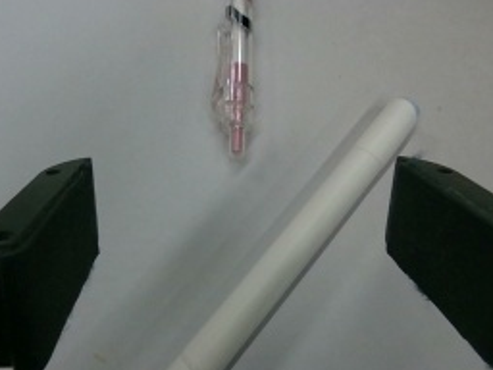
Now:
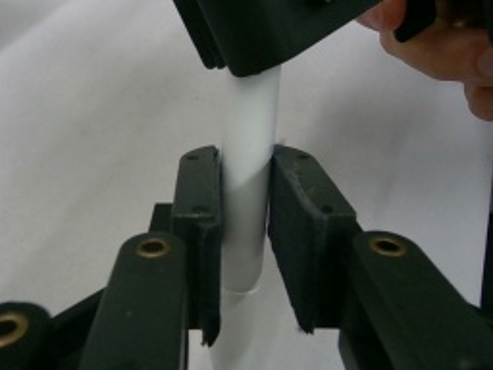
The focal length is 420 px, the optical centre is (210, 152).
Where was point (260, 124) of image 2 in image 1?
moved
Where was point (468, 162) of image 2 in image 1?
out of view
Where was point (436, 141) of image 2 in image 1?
out of view
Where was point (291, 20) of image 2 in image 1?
moved
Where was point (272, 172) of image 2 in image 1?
on the gripper
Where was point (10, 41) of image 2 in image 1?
out of view
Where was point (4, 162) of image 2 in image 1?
out of view
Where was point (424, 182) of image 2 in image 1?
out of view
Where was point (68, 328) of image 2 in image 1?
on the gripper
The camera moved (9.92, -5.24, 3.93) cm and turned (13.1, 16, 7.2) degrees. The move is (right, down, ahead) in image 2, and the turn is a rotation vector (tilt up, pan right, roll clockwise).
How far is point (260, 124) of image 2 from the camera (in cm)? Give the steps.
Same point in image 1: it moved, so can't triangulate
Estimated depth ≈ 8.6 cm
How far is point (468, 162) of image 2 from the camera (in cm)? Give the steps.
Same point in image 1: out of view, so can't triangulate
Estimated depth ≈ 22.3 cm
